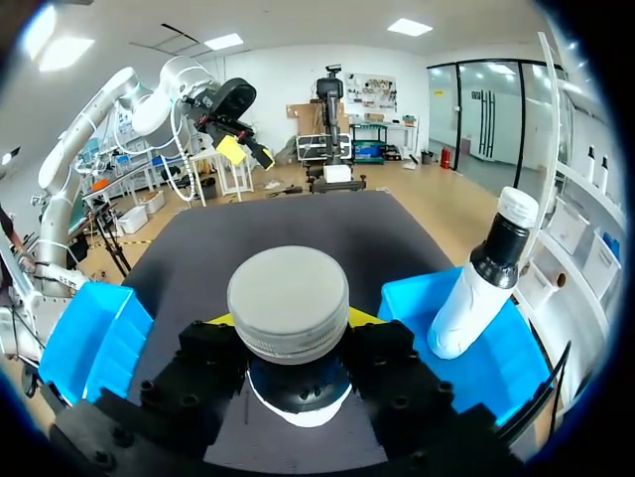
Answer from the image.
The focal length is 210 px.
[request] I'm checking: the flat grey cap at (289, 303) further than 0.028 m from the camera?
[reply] yep
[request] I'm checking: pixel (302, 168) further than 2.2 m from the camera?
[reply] yep
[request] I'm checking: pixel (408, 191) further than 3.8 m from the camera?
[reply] nope
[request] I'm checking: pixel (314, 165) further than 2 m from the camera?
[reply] yep
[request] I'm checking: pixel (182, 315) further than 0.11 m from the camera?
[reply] yep
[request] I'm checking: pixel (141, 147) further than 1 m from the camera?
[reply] yep
